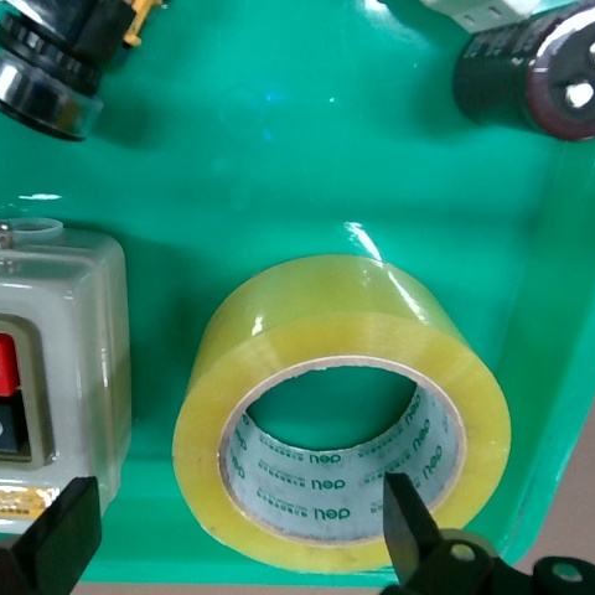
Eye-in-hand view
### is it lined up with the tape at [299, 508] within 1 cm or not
no

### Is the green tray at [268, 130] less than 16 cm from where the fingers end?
yes

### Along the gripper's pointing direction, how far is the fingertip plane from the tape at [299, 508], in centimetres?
around 2.2 cm

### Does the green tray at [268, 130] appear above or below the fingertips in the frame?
above

